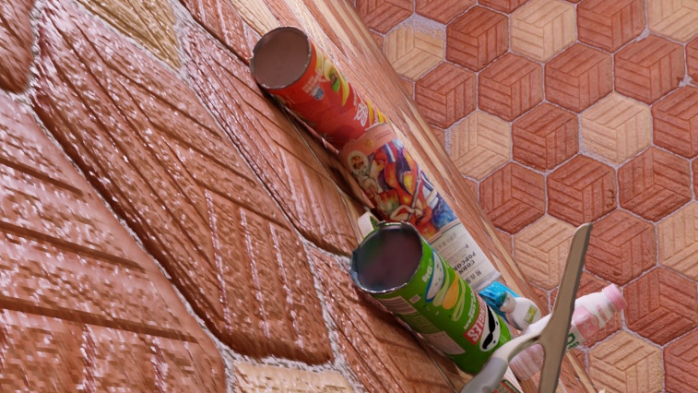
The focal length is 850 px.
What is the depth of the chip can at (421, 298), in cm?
80.2
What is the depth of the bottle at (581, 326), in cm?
126.8
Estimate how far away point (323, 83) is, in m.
0.894
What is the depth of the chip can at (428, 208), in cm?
93.3
